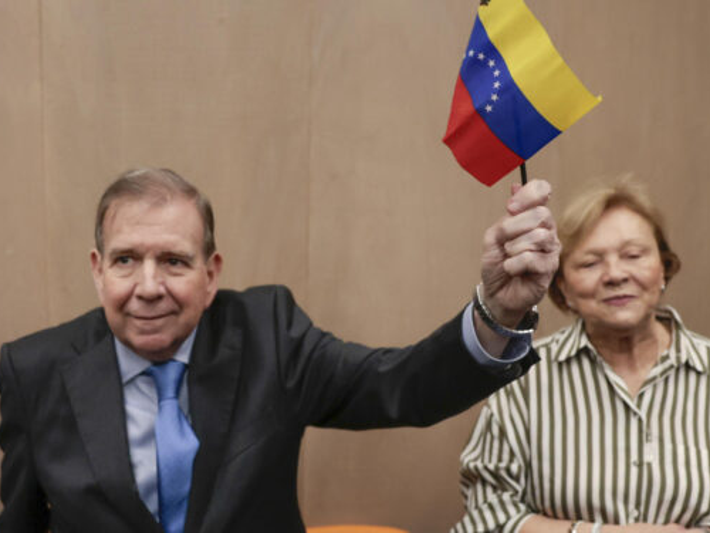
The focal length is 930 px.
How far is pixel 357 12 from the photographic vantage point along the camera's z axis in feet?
8.25

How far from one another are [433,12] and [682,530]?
1.44 m

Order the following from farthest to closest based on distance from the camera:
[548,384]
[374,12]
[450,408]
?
[374,12] → [548,384] → [450,408]

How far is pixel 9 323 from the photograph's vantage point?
2.54 metres

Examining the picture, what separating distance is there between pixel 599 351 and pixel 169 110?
1.26 metres

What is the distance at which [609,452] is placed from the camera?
2.06 metres

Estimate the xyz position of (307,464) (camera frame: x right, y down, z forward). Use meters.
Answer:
(-0.14, 0.58, 2.75)

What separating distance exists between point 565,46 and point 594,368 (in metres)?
0.95

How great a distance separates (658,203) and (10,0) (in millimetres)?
1850

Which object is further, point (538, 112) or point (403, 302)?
point (403, 302)

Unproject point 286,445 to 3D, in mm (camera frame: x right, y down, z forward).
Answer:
(-124, 321, 1678)

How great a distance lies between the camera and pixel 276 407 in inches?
65.5

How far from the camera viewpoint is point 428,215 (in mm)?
2633

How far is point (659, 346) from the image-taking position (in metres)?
2.15

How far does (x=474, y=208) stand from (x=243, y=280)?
0.68m

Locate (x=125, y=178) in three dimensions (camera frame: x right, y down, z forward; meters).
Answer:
(-0.40, -0.15, 1.64)

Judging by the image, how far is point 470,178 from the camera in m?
2.61

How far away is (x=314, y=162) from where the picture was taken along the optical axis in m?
2.56

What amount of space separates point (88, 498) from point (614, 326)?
3.84 feet

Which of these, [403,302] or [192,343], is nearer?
[192,343]

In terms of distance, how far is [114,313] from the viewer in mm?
1625

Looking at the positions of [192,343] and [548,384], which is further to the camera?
[548,384]

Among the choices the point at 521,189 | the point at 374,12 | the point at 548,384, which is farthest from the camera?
the point at 374,12
